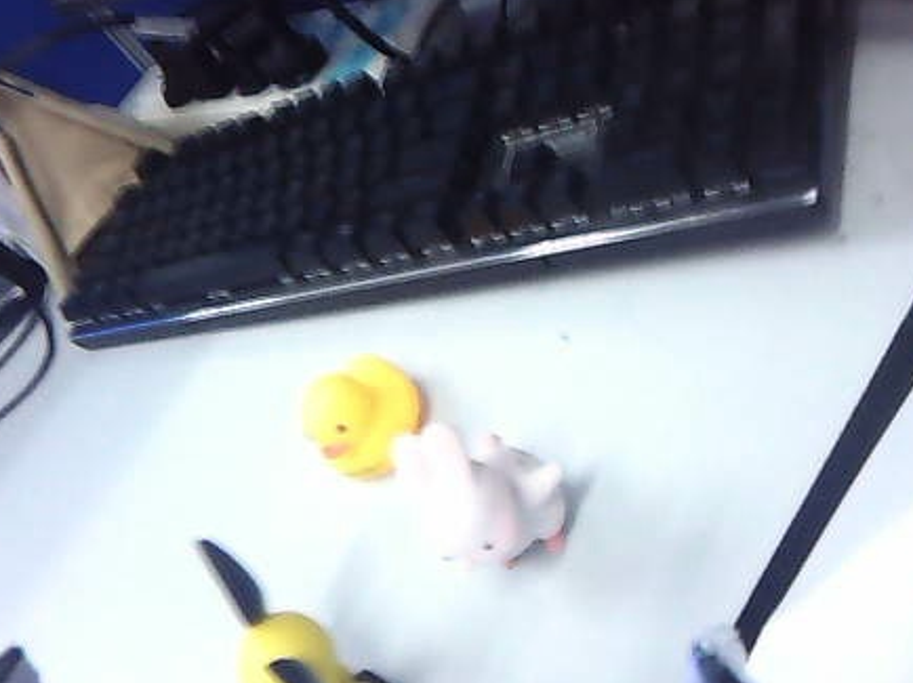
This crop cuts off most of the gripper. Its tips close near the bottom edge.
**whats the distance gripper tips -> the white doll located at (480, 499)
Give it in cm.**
17.2

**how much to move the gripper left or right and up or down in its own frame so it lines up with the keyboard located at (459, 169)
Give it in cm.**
right 0.7, down 8.9

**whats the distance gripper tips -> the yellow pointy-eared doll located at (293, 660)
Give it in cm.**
18.4

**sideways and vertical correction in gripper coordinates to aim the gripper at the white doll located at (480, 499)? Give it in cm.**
right 1.5, down 10.8

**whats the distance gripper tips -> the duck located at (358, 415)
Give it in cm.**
25.7

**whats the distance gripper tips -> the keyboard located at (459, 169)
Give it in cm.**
32.2

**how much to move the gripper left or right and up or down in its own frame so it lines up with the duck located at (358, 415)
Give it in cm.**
left 2.9, down 14.3

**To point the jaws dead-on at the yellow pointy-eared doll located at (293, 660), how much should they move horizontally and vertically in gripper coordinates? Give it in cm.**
left 3.6, down 14.5

